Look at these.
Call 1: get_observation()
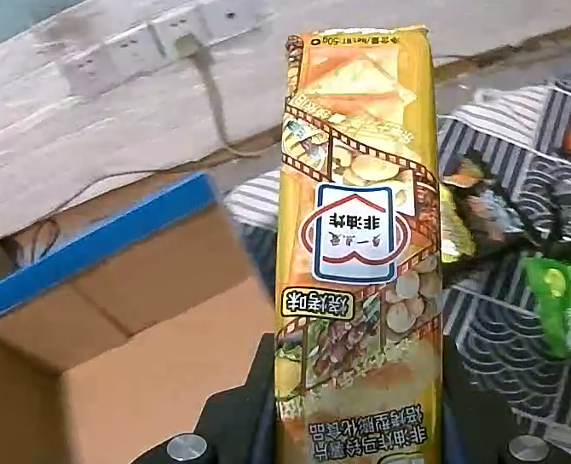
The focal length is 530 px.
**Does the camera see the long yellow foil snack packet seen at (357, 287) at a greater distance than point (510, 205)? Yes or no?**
no

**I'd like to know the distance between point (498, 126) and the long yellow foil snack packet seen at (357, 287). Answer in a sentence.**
A string stretched from point (498, 126) to the long yellow foil snack packet seen at (357, 287) would measure 359 mm.

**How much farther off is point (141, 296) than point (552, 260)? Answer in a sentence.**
The depth of point (141, 296) exceeds that of point (552, 260) by 61 mm.

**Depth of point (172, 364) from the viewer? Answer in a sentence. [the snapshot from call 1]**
The estimated depth of point (172, 364) from the camera is 378 mm.

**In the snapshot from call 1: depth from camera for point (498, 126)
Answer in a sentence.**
The depth of point (498, 126) is 406 mm.

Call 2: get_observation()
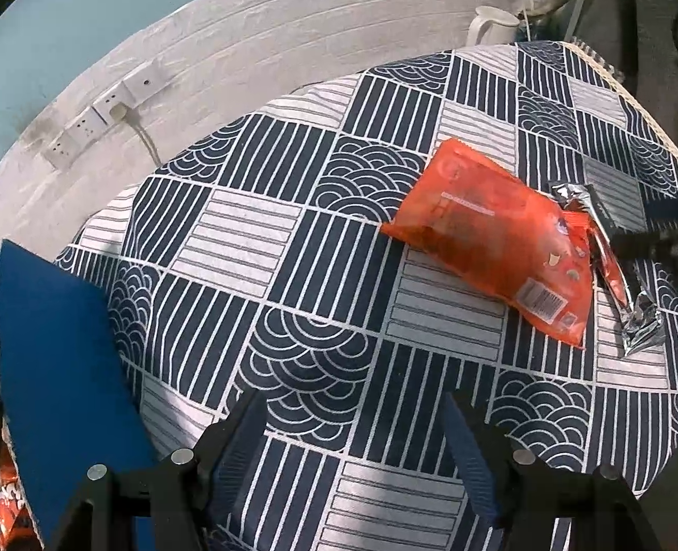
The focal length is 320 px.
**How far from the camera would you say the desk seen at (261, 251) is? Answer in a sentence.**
The desk seen at (261, 251) has a depth from the camera of 204 mm.

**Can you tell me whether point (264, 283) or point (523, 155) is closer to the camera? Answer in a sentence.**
Of point (264, 283) and point (523, 155), the shallower in depth is point (264, 283).

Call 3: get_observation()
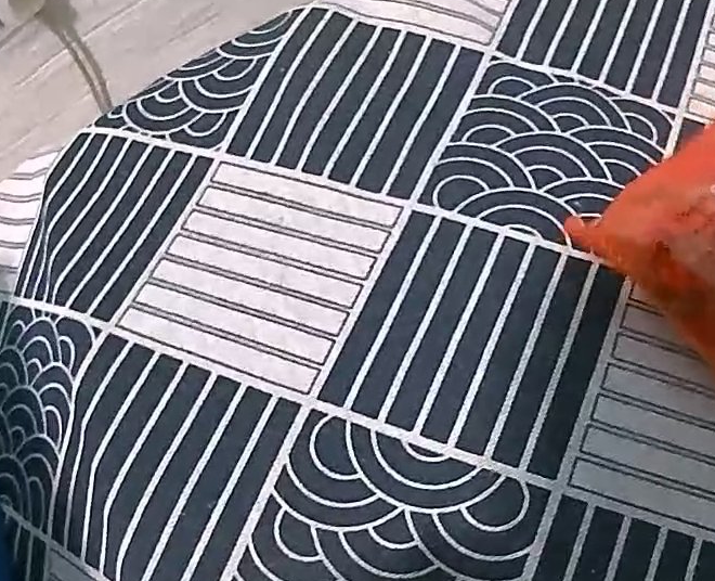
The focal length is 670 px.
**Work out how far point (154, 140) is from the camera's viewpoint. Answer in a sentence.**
In this image, the depth of point (154, 140) is roughly 246 mm.

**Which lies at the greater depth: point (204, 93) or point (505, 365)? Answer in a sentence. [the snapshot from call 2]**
Of point (204, 93) and point (505, 365), the one with the larger depth is point (204, 93).

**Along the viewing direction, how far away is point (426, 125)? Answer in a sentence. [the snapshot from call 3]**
The z-distance from the camera to point (426, 125) is 230 mm.

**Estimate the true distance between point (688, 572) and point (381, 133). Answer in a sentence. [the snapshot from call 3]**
The distance of point (688, 572) from point (381, 133) is about 172 mm.

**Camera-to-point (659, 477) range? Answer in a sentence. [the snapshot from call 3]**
In camera coordinates, point (659, 477) has a depth of 160 mm.

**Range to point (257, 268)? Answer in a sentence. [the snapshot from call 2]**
The distance between the lens and point (257, 268) is 199 mm.

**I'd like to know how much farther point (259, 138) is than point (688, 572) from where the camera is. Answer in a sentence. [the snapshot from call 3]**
Relative to the camera, point (259, 138) is deeper than point (688, 572) by 92 mm.

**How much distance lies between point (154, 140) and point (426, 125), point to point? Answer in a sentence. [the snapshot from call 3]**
The vector from point (154, 140) to point (426, 125) has a length of 102 mm.

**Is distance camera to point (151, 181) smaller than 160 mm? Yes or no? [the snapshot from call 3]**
no

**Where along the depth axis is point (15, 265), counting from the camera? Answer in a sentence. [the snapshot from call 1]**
The distance between the camera and point (15, 265) comes out to 1026 mm.

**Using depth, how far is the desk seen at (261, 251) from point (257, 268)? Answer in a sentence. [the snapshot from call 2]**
The actual distance between the desk seen at (261, 251) and point (257, 268) is close to 12 mm.

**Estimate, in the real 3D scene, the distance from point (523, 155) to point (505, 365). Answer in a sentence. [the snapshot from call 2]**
Measured in 3D, the distance from point (523, 155) to point (505, 365) is 180 mm.

